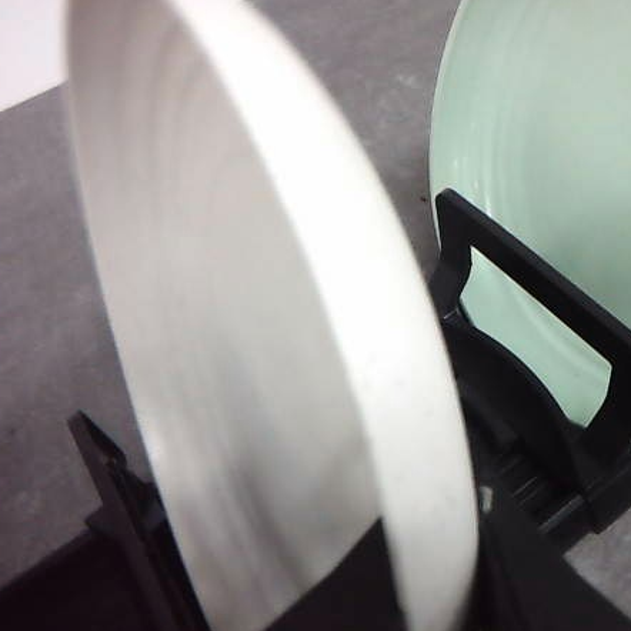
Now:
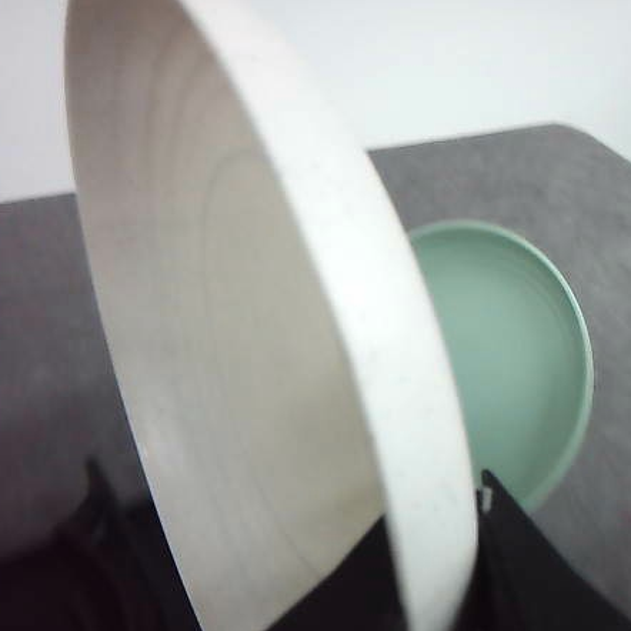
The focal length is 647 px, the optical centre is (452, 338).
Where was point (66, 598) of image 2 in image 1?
[125, 630]
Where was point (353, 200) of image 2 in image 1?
moved
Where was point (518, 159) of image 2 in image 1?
out of view
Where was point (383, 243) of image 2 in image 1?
moved
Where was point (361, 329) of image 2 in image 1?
moved
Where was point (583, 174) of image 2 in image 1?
out of view
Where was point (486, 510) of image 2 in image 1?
on the gripper
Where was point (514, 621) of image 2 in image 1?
on the gripper
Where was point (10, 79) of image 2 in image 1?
out of view
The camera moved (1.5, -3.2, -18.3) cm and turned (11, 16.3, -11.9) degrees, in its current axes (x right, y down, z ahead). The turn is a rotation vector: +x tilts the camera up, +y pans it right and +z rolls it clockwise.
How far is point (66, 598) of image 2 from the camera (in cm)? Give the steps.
Match in image 1: (125, 630)
Lens distortion: small
Without the rotation = (125, 630) rotated by (-11, -16.3, 11.9) degrees = (-318, 769)
Shift in x = -318 - 66 = -384 px
Pixels from centre = -318 - 452 = -770 px
Depth = (focal length * move right - pixels from centre * move ahead) / shift = (647 * 1.5 - (-770) * (-18.3)) / (-384) = (970.5 - 14091) / (-384) = -13120.5 / (-384) = 34.2 cm
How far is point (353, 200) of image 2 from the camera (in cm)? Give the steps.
Match in image 1: it moved, so can't triangulate
Estimated depth ≈ 7.7 cm
